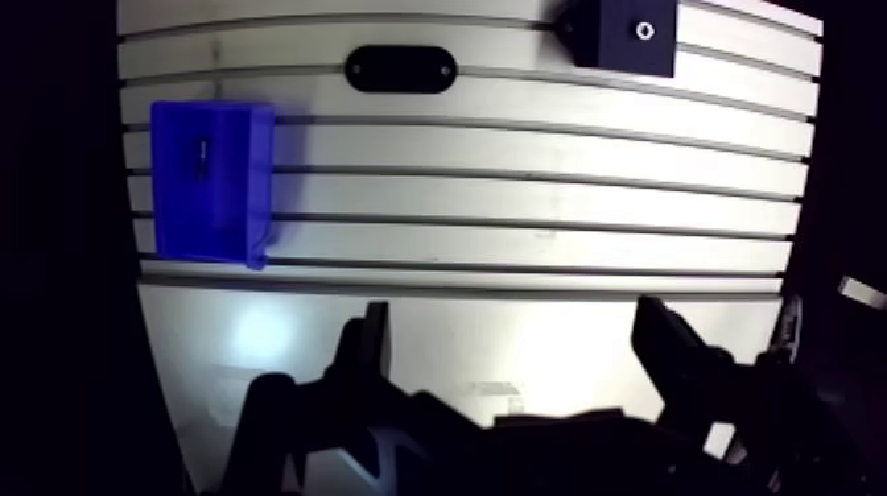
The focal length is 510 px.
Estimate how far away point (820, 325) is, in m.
1.674
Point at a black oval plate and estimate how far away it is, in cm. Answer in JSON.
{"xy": [386, 67], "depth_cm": 44.5}
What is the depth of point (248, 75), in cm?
46.4
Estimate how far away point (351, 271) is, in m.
0.533
